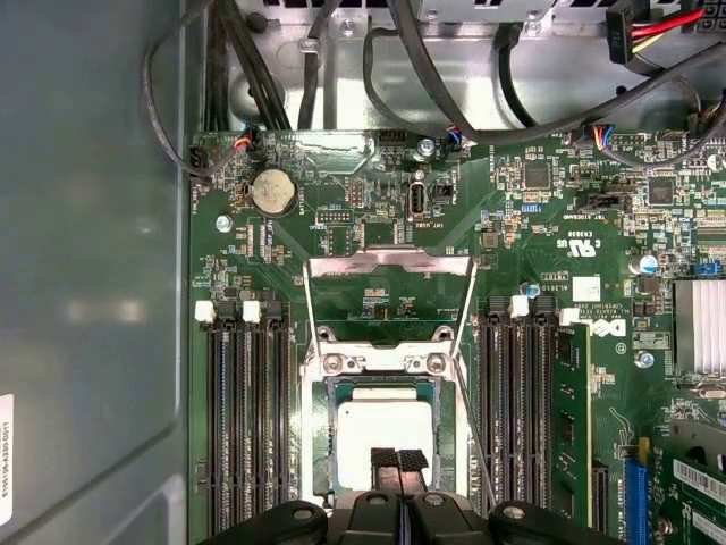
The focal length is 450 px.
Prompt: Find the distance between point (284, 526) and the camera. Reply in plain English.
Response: Its depth is about 0.092 m.

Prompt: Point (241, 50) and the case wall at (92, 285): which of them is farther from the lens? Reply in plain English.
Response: Point (241, 50), it's more distant.

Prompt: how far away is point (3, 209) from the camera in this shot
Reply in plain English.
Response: 0.104 m.

